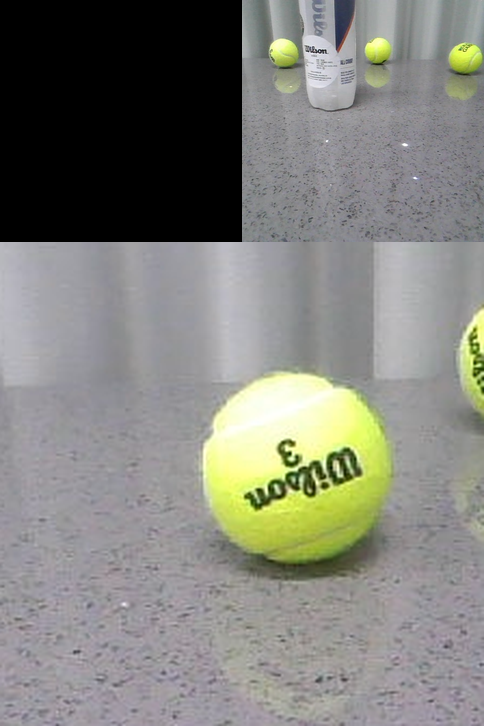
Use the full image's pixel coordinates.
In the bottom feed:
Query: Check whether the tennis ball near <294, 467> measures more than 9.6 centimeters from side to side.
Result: no
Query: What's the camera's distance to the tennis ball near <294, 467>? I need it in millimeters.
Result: 340 millimeters
